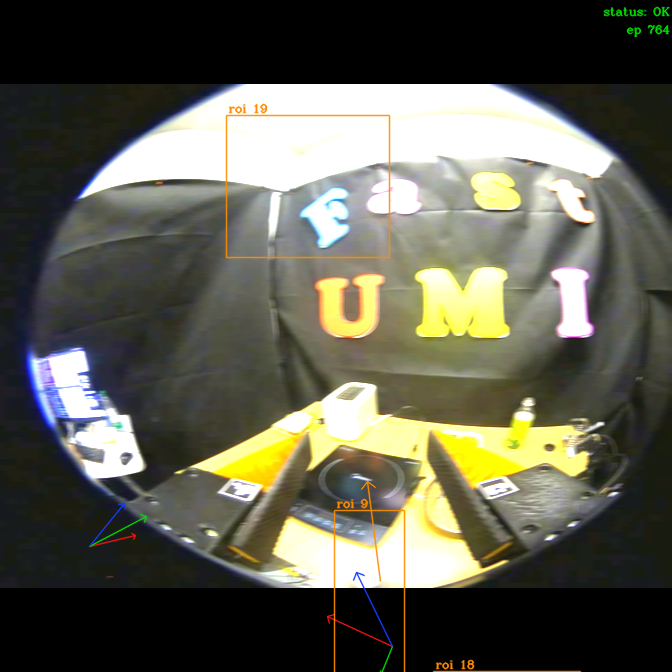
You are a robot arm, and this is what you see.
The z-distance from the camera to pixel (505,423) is 63.0 cm.
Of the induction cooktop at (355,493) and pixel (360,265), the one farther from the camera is pixel (360,265).
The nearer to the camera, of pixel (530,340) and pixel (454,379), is pixel (530,340).
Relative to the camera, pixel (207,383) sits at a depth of 90.5 cm.
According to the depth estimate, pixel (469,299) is 69.6 cm from the camera.
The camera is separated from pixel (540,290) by 52.9 cm.
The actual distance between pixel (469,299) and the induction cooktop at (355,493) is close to 77.5 cm.
